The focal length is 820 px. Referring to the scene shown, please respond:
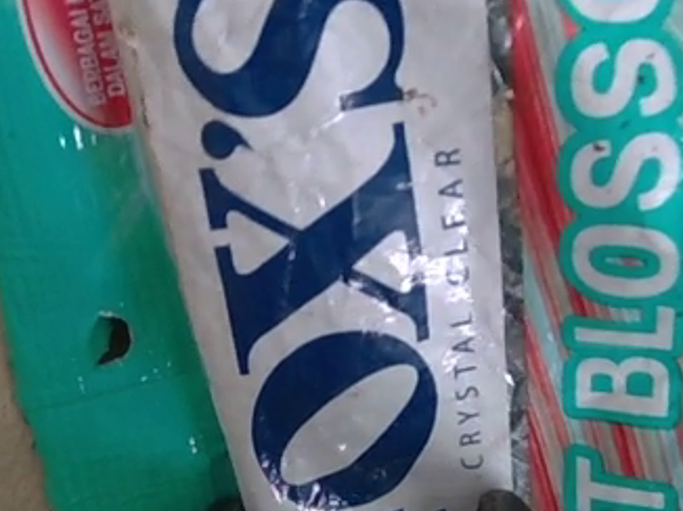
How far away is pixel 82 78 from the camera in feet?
0.26

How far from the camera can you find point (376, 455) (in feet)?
0.28

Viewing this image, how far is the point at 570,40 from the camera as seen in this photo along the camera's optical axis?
0.08 metres

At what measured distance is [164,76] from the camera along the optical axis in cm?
7.3

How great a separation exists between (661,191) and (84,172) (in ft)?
0.19

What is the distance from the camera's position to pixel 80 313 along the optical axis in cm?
8.7

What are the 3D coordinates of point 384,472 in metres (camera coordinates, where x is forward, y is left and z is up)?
(0.087, -0.005, -0.023)

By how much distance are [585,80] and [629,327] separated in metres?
0.03

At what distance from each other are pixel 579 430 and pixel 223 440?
0.04 meters

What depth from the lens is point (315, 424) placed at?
0.275ft

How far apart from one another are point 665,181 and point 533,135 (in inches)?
0.56

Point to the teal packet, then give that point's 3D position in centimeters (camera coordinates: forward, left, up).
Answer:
(635, 174), at (8.1, -2.9, 0.8)

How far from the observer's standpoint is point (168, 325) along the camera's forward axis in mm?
88

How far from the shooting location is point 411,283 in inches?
3.19

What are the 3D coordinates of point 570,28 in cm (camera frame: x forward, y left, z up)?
(7.6, -2.2, 2.1)
